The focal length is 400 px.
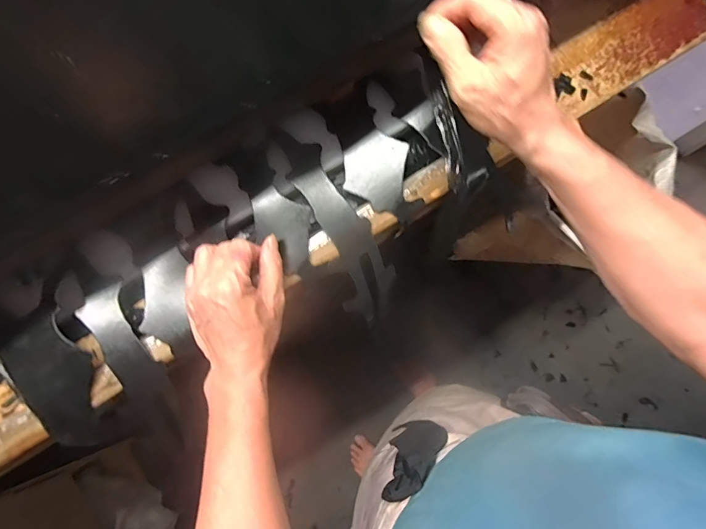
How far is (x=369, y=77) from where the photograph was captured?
1.417 ft

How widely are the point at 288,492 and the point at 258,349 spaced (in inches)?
40.85

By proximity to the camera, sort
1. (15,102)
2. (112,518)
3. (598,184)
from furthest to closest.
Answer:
(112,518), (15,102), (598,184)

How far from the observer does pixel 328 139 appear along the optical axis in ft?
1.400

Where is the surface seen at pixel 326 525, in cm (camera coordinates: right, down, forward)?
(-8.1, 77.1, 117.6)

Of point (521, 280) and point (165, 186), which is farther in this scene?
point (521, 280)

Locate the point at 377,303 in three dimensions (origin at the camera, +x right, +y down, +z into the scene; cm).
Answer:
(2.5, 4.2, 43.3)

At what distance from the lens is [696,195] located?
1.479m

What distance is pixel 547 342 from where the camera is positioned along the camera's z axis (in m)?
1.307

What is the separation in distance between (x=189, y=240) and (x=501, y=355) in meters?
1.158

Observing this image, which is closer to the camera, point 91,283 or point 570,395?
point 91,283

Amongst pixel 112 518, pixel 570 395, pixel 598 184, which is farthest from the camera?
pixel 570 395

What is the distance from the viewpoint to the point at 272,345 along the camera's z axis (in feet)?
1.191

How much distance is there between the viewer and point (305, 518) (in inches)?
45.95

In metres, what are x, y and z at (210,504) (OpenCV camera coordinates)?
(-0.111, 0.187, 0.304)

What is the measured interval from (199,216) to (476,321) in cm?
110.7

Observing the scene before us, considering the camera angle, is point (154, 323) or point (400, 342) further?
point (400, 342)

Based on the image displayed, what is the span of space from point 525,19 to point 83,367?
1.536 feet

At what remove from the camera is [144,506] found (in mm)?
1045

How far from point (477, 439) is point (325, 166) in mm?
321

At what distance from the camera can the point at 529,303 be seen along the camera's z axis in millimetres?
1325

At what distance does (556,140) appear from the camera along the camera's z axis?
311 millimetres

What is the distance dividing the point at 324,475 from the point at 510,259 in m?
0.871
